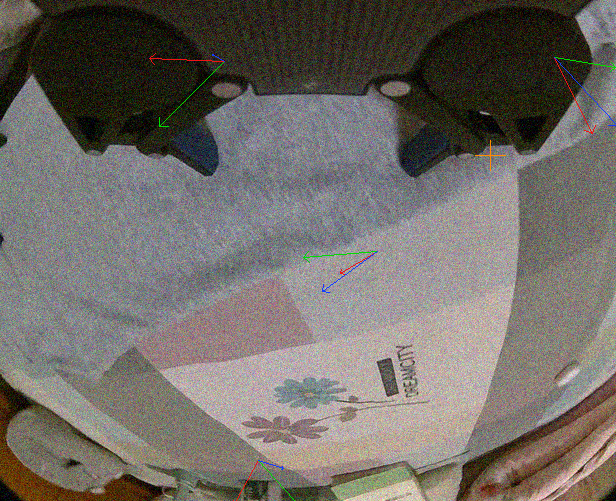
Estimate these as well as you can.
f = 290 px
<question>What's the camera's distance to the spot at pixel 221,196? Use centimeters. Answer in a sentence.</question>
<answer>The spot at pixel 221,196 has a depth from the camera of 15.2 centimeters.</answer>
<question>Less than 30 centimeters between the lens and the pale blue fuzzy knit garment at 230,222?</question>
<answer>Yes</answer>
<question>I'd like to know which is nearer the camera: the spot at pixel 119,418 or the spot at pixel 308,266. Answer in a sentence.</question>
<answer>Looking at the spot at pixel 119,418 and the spot at pixel 308,266, what sits nearer the lens is the spot at pixel 308,266.</answer>
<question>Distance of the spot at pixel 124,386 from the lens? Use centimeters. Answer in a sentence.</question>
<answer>In camera coordinates, the spot at pixel 124,386 has a depth of 27.0 centimeters.</answer>
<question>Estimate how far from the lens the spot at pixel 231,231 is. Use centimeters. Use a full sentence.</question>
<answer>The distance between the camera and the spot at pixel 231,231 comes out to 16.2 centimeters.</answer>
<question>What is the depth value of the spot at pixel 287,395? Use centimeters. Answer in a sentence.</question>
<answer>Along the camera's viewing axis, the spot at pixel 287,395 is 26.8 centimeters out.</answer>
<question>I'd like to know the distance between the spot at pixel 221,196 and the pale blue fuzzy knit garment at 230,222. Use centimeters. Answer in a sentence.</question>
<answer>Going straight from the spot at pixel 221,196 to the pale blue fuzzy knit garment at 230,222 covers 1.6 centimeters.</answer>
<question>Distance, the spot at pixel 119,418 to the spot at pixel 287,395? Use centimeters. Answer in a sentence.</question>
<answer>Going straight from the spot at pixel 119,418 to the spot at pixel 287,395 covers 33.3 centimeters.</answer>
